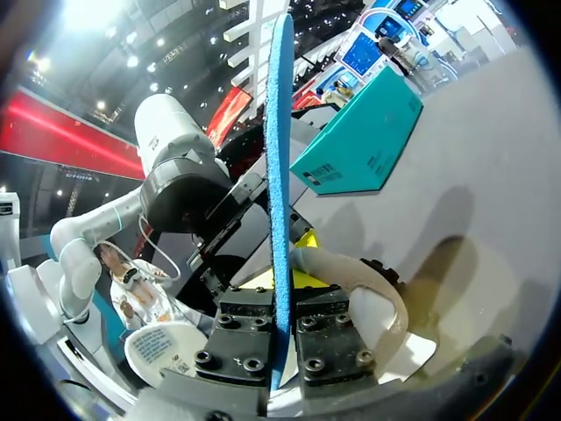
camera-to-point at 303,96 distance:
6.91 m.
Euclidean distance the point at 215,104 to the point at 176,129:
7.81 m.
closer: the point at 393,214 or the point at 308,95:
The point at 393,214.
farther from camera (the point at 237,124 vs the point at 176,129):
The point at 237,124.
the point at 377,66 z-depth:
4.60 m.
